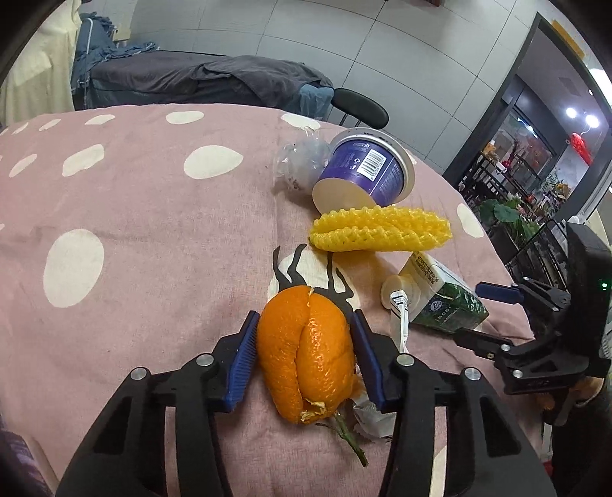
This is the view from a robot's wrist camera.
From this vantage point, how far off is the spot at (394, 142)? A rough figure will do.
I'd estimate 18 centimetres.
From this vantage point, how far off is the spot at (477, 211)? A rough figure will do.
I'd estimate 302 centimetres.
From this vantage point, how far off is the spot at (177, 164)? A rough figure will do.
I'd estimate 22 centimetres.
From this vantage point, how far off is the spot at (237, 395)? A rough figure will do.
I'd estimate 7 centimetres.
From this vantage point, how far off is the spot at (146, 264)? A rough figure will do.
I'd estimate 14 centimetres.
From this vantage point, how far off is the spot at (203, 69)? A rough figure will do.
I'd estimate 54 centimetres.
